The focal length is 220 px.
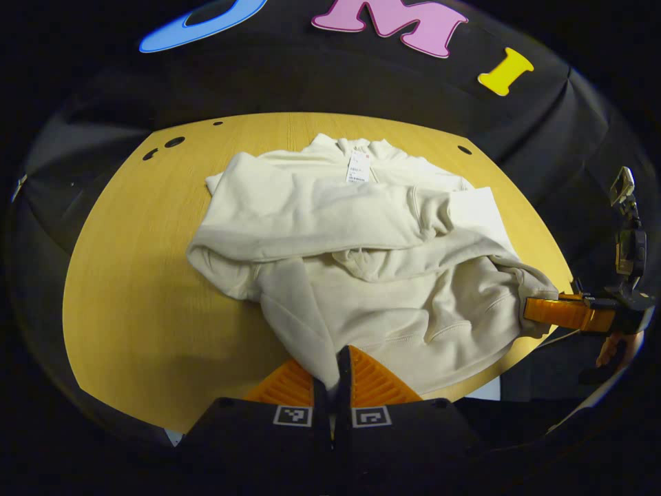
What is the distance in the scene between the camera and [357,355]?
4.96 inches

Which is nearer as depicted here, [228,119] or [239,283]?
[239,283]

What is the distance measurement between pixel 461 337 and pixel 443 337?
0.89 inches

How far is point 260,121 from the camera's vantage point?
471 millimetres

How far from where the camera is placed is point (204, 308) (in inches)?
8.33

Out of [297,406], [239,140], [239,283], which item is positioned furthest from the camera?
[239,140]

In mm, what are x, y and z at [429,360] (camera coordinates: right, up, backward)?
(95, -122, -170)

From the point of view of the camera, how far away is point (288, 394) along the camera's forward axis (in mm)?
81

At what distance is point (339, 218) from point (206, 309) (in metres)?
0.20

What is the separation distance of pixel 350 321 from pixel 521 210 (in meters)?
0.61

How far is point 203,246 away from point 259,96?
1.634 feet

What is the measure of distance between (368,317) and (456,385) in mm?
161

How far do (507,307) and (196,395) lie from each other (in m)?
0.36

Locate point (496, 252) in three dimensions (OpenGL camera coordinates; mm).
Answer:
(224, -5, -238)

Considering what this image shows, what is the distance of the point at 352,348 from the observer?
0.442 ft

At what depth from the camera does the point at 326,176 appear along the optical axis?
361 mm

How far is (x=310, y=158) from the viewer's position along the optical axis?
0.38 m

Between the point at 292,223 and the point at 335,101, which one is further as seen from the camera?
the point at 335,101

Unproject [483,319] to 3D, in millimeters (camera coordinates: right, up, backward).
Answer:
(167, -89, -188)

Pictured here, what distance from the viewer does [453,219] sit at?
29.9cm

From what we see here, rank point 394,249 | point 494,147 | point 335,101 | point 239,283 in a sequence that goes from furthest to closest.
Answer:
point 494,147, point 335,101, point 394,249, point 239,283

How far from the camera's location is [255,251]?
0.21 metres

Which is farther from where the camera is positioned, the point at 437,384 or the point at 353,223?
the point at 353,223
